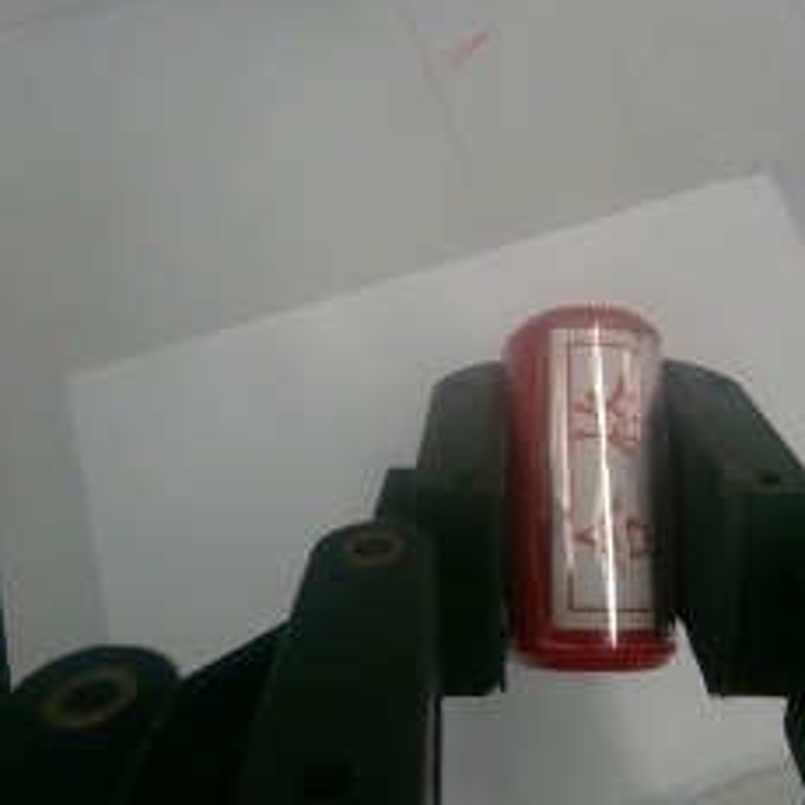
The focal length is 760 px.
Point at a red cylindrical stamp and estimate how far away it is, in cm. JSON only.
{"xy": [589, 530], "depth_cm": 8.6}
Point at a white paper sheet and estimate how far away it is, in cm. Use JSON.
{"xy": [250, 428], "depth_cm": 14.5}
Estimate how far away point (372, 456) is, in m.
0.143
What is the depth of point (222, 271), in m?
0.156
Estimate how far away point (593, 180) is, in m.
0.166
